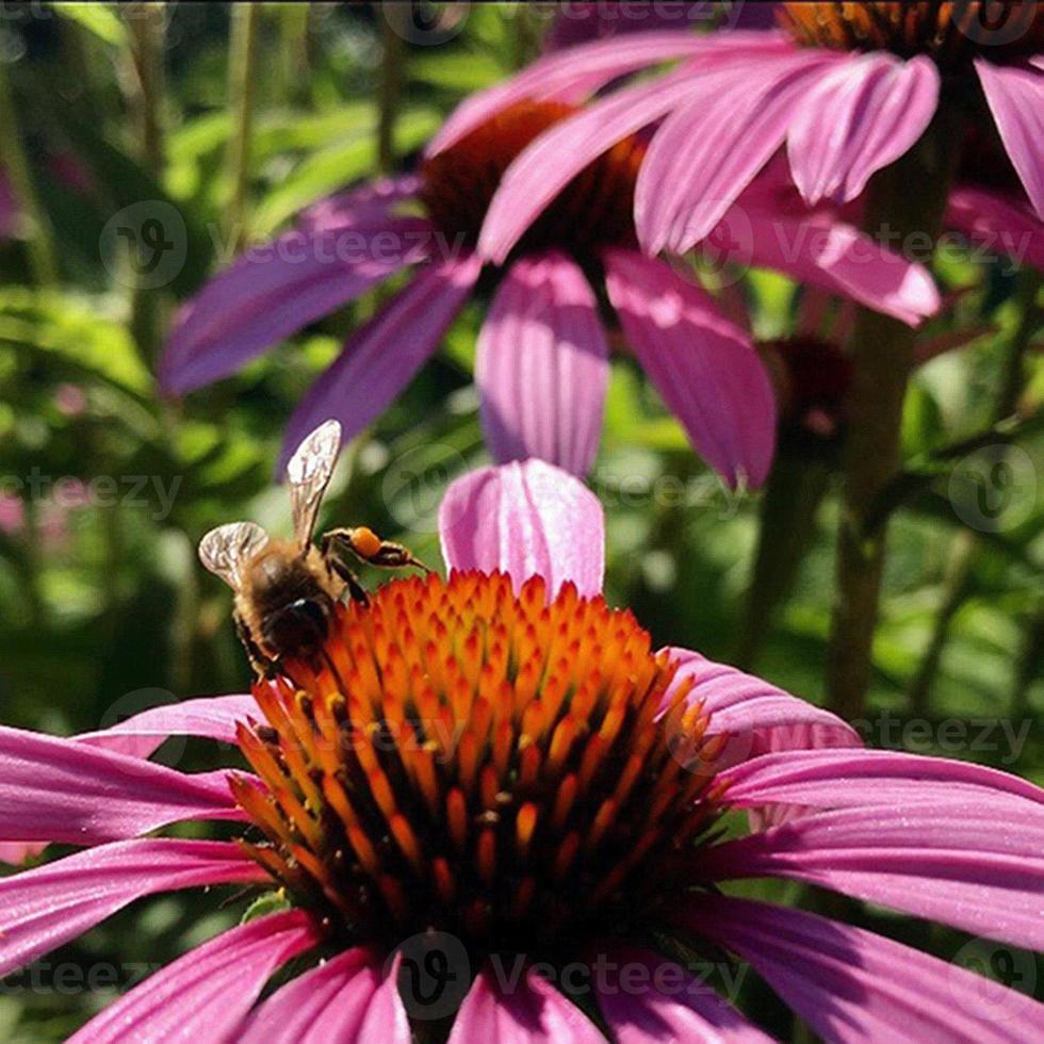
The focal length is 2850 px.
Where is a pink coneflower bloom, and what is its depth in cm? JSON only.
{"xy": [533, 299], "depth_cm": 27.9}
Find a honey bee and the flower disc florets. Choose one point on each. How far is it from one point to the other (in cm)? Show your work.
Honey bee: at (295, 564), depth ≈ 21.9 cm
Flower disc florets: at (478, 769), depth ≈ 20.3 cm
Gap across the image ≈ 2.0 cm
Depth gap = 21.9 - 20.3 = 1.6 cm
Distance = √(gap across the image² + depth gap²) = √(2.0² + 1.6²) = 2.6 cm
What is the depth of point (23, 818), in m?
0.209
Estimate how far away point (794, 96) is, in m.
0.260
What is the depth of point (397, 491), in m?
0.311
